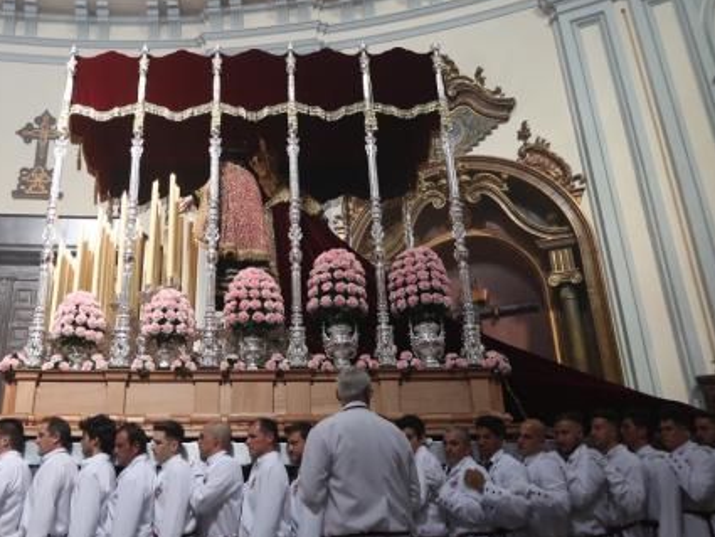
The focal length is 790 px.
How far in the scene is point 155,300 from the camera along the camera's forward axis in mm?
6031

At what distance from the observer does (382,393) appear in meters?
6.06

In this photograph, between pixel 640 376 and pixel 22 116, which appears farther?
pixel 22 116

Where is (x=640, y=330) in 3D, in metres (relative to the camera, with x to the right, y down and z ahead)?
(2.67, 0.56, 8.11)

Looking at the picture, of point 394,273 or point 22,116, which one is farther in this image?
point 22,116

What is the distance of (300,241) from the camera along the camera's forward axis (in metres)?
7.18

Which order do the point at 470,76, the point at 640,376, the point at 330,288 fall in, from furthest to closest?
the point at 470,76 → the point at 640,376 → the point at 330,288

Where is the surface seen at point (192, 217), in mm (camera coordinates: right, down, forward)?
(-1583, -489, 7370)

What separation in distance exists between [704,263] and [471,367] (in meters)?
3.15

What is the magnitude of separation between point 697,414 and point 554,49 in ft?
17.4

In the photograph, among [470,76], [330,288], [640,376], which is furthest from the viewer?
[470,76]

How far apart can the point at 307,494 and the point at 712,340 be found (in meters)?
5.48

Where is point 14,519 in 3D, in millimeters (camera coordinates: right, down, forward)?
(-1866, 1346, 4234)

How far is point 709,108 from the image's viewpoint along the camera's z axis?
855 centimetres

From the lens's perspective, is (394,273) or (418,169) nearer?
(394,273)

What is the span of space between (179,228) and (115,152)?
163 centimetres

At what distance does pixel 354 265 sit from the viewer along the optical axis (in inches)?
256

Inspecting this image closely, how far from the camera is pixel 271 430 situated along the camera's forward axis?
4574 millimetres

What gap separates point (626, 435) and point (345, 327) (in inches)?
83.4

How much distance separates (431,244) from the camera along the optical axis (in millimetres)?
9186

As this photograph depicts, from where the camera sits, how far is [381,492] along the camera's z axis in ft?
11.5

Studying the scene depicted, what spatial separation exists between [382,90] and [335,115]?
28.4 inches

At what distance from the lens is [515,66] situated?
9539 millimetres
